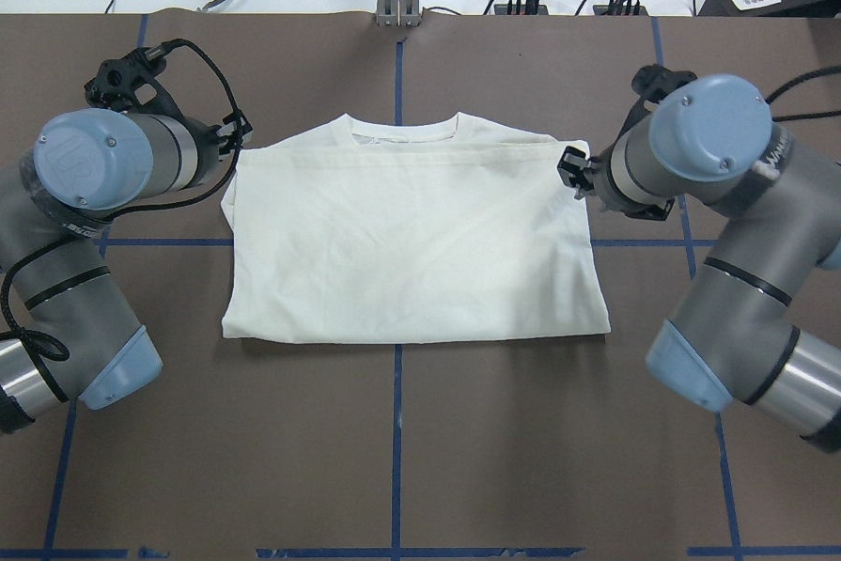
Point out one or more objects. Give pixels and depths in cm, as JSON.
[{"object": "aluminium frame post", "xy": [397, 5], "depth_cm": 99.3}]
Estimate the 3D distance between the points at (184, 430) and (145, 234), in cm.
28.3
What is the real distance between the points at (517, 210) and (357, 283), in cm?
23.8
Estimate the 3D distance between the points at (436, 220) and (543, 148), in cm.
19.3
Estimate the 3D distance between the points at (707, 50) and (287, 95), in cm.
65.4
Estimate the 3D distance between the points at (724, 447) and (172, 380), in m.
0.690
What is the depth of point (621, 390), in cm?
82.9
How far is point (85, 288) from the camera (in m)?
0.564
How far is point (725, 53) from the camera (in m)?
1.024
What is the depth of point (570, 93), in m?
0.989
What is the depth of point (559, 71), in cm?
101.2
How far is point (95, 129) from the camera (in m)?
0.498
